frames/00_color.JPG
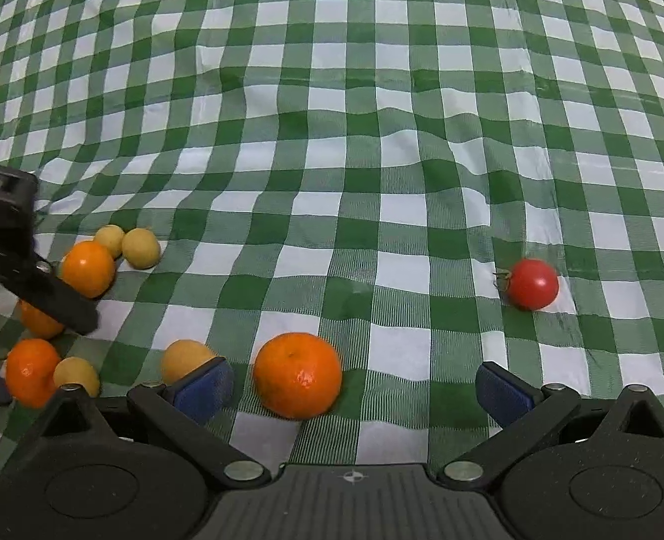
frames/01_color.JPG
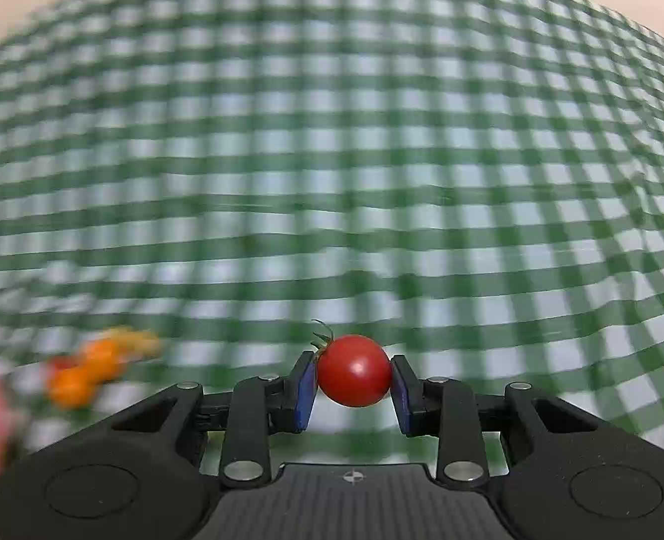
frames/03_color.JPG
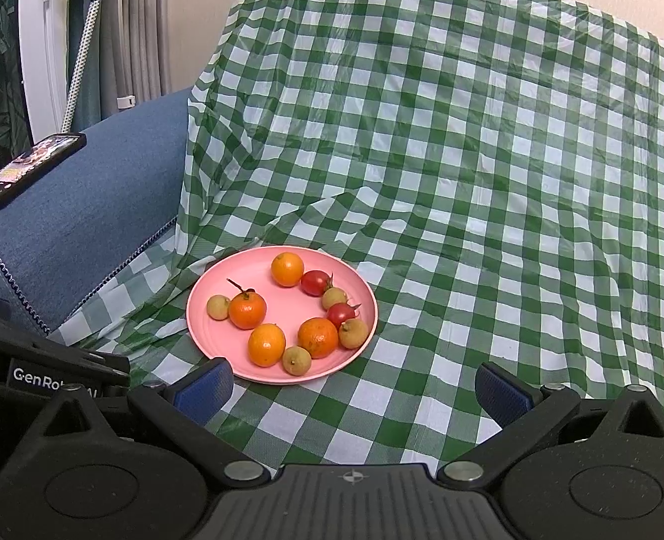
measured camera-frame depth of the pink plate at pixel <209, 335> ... 0.363 metres.
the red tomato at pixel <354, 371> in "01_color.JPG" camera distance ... 0.129 metres.
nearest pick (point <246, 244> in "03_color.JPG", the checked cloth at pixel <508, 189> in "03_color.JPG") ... Point <246, 244> in "03_color.JPG".
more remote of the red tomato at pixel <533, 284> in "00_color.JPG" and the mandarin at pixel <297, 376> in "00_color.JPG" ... The red tomato.
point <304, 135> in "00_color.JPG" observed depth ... 0.304 metres.
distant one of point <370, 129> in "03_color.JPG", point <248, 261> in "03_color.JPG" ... Point <370, 129> in "03_color.JPG".
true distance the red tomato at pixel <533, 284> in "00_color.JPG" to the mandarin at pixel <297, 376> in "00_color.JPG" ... 0.142 metres.
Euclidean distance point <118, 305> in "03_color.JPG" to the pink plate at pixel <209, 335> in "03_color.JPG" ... 0.106 metres.
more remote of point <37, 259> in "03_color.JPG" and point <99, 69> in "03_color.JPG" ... Point <99, 69> in "03_color.JPG".
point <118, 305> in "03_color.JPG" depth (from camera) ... 0.349 metres.
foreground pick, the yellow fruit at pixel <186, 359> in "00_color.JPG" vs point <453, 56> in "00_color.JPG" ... The yellow fruit at pixel <186, 359> in "00_color.JPG".
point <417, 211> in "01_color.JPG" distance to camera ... 0.409 metres.
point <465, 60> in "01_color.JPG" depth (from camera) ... 0.450 metres.
